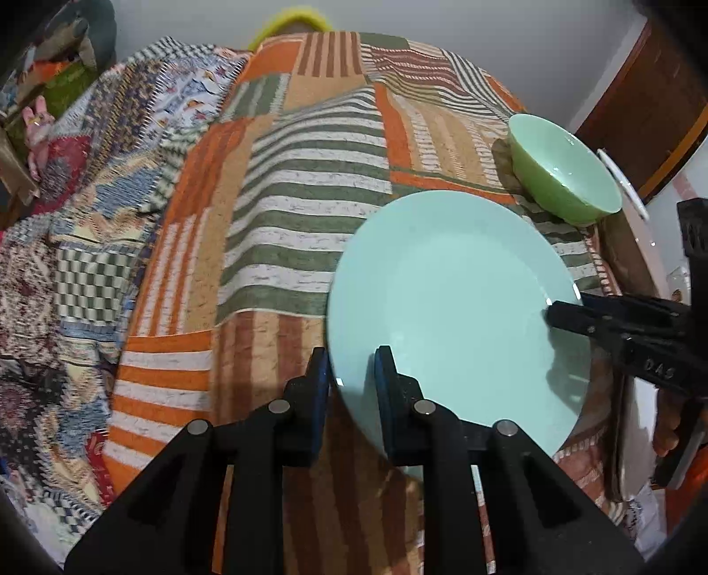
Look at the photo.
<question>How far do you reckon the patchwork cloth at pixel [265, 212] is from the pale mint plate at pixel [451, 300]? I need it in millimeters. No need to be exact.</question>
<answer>I'd say 120 millimetres.</answer>
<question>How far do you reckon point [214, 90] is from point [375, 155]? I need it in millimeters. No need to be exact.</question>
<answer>I'd say 426 millimetres.</answer>
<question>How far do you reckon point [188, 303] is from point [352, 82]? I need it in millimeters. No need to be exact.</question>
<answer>I'd say 378 millimetres.</answer>
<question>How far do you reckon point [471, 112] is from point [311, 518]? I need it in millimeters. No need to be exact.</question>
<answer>I'd say 464 millimetres.</answer>
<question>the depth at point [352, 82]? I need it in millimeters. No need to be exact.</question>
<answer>It's roughly 330 millimetres from the lens.</answer>
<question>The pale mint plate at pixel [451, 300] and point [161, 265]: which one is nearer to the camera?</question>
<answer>That would be the pale mint plate at pixel [451, 300].</answer>
